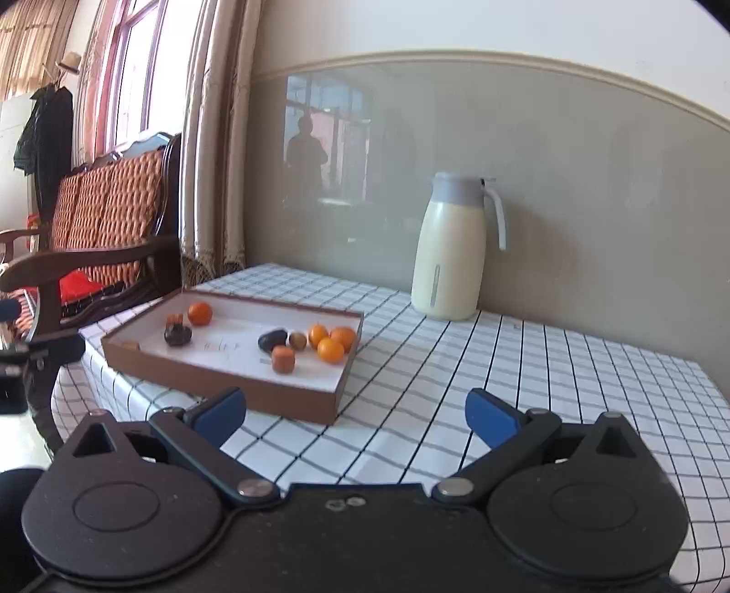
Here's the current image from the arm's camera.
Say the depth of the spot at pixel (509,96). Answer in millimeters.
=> About 559 millimeters.
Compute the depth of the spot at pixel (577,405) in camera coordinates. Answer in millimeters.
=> About 389 millimeters.
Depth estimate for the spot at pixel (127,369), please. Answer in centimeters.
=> About 37.4 centimeters.
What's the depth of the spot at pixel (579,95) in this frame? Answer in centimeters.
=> About 48.4 centimeters.
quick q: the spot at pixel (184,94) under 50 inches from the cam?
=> Yep.
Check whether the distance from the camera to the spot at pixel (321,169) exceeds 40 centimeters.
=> Yep.
